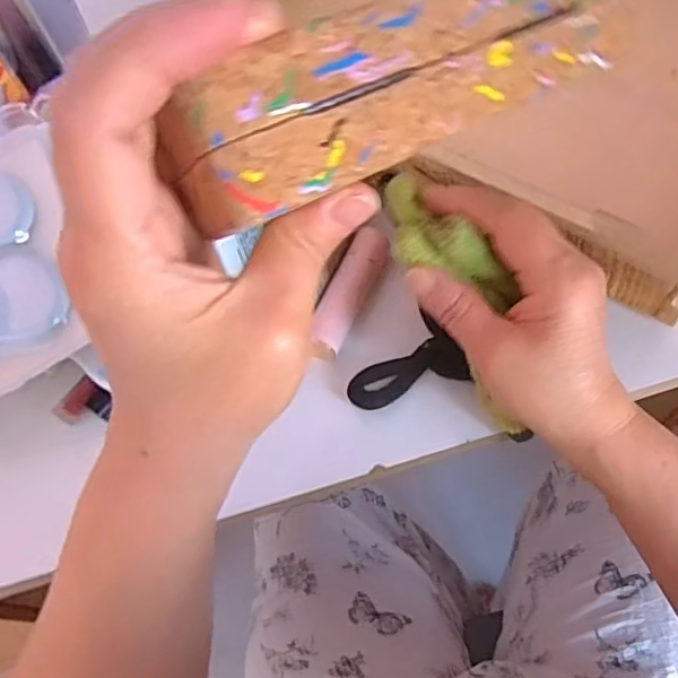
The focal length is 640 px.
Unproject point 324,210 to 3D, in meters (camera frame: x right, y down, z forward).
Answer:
(-0.003, -0.038, 0.201)

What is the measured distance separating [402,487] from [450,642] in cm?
48.9

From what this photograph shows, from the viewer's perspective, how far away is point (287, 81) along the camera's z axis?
0.184 metres

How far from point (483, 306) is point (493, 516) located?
77.5 centimetres

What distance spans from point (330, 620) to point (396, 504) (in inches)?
19.53

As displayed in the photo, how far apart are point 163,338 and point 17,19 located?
338 mm

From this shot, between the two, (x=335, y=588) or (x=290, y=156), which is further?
(x=335, y=588)

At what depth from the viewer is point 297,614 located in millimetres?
528

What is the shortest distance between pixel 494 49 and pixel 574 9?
1.48 inches

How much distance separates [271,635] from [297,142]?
460 millimetres

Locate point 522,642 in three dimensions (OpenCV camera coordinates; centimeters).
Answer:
(15.4, 25.5, 49.5)

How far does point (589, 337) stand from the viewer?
0.272 metres

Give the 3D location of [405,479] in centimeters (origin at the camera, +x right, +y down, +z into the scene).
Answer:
(10.8, 22.6, 100.1)

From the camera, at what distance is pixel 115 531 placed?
218 millimetres

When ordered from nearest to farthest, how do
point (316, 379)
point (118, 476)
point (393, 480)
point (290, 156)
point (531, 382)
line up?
point (290, 156) < point (118, 476) < point (531, 382) < point (316, 379) < point (393, 480)

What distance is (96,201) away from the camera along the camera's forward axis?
0.166 meters

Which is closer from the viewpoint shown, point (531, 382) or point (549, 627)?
point (531, 382)

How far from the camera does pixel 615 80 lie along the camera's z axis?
0.394m

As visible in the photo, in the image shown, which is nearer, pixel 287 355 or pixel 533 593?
pixel 287 355

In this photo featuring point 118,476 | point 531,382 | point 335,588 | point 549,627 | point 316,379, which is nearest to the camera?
point 118,476

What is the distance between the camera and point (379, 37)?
19.1cm

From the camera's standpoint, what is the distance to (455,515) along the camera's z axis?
0.992m

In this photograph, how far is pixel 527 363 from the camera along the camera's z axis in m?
0.275
